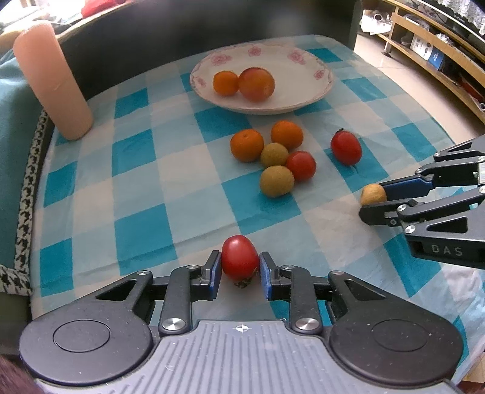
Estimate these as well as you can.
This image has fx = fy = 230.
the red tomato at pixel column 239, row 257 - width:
30 millimeters
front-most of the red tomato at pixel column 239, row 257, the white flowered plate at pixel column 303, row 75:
the red tomato
